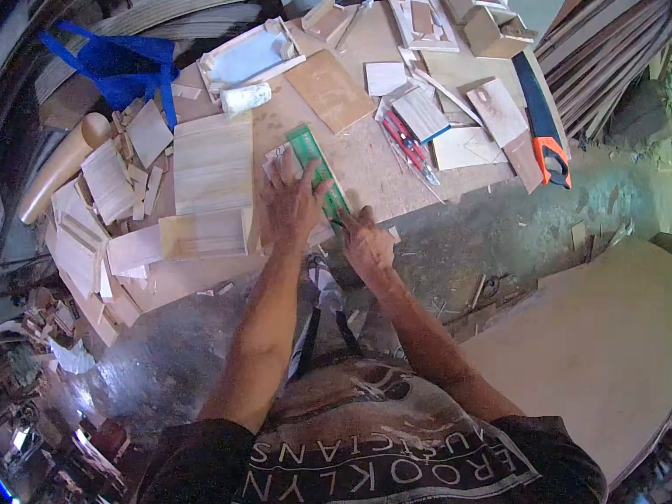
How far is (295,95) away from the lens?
0.482m

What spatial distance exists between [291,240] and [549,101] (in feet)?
2.540

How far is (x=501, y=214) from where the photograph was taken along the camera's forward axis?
1.339 metres

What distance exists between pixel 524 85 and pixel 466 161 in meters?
0.322

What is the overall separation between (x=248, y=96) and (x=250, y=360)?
0.455 m

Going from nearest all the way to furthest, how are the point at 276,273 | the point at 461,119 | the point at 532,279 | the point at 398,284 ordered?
the point at 276,273, the point at 398,284, the point at 461,119, the point at 532,279

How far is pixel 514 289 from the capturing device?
1402 millimetres

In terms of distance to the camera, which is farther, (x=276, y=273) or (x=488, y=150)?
(x=488, y=150)

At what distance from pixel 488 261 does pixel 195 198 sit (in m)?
1.482

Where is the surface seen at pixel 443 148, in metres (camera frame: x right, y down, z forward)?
(0.225, -0.219, 0.502)

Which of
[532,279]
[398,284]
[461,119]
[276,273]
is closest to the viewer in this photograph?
[276,273]

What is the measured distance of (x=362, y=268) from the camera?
18.37 inches

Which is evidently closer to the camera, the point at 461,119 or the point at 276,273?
the point at 276,273

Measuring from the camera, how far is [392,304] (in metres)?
0.429

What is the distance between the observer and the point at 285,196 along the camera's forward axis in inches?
18.79

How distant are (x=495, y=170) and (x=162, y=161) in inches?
30.06

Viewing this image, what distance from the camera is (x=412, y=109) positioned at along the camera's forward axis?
464mm

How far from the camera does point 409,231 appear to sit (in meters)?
1.339

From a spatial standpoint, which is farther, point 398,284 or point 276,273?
point 398,284

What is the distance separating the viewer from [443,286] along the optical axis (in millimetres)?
1384

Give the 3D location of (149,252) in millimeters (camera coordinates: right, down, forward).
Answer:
(-426, 0, 507)

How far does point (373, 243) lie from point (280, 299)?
7.45 inches

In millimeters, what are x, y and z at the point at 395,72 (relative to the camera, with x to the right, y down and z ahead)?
(124, -385, 470)
